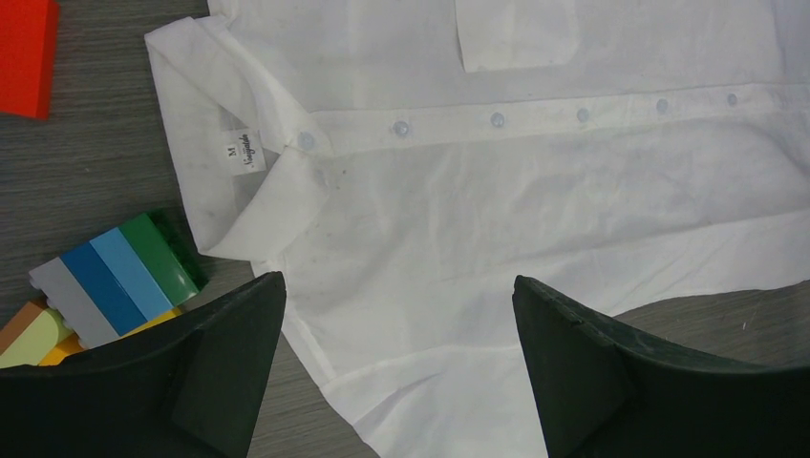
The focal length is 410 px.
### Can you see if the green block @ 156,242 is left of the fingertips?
Yes.

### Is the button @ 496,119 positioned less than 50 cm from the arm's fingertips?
Yes.

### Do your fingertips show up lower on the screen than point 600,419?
No.

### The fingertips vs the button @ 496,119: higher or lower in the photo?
Lower.

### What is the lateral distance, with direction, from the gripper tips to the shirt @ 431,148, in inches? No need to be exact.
Right 1 in.

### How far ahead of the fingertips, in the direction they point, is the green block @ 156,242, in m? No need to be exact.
About 0.09 m.

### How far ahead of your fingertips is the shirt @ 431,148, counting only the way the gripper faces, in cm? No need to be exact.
About 19 cm.

